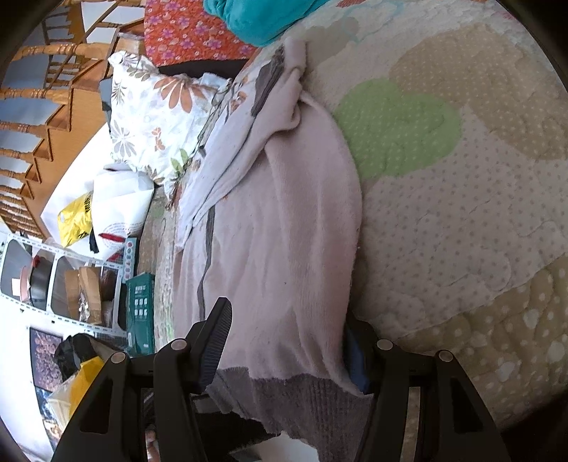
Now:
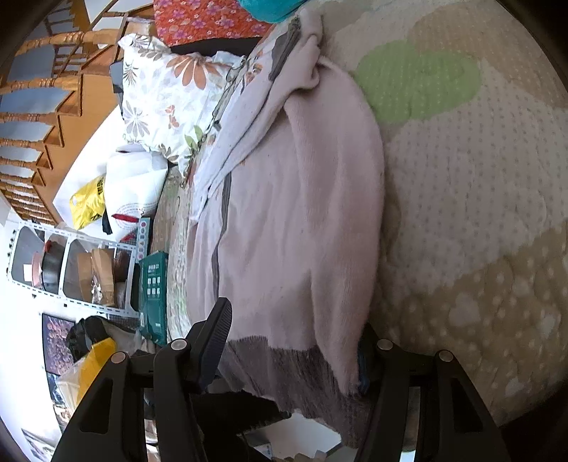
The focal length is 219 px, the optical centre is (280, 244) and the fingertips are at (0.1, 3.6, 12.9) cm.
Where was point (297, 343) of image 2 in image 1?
[276, 374]
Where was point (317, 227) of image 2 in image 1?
[300, 281]
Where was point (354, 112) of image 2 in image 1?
[334, 159]
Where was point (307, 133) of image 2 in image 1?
[287, 179]
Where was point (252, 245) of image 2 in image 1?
[234, 284]
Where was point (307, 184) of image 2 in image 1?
[288, 235]
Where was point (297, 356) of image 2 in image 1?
[279, 383]
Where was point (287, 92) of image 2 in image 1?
[268, 134]
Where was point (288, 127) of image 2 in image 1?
[268, 169]
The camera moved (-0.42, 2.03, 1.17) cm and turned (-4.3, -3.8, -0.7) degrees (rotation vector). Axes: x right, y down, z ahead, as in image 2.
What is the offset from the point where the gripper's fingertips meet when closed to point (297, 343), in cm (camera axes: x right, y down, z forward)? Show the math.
In image 1: (276, 374)
Lens distortion: too large to triangulate
Estimated depth: about 13.3 cm
Right of the camera: about 1.1 cm
Down from the camera: about 6.5 cm
Offset = (right, down, depth) - fingertips = (1.1, 6.5, 13.3) - (0.1, 3.6, 12.9) = (1.0, 2.9, 0.4) cm
Between the fingers? no
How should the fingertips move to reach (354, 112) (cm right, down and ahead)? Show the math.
In image 1: (334, 159)
Lens distortion: too large to triangulate
Estimated depth: about 11.6 cm
Right of the camera: about 4.8 cm
Down from the camera: about -8.4 cm
Offset = (right, down, depth) - fingertips = (4.8, -8.4, 11.6) - (0.1, 3.6, 12.9) = (4.7, -12.0, -1.3) cm
Between the fingers? no
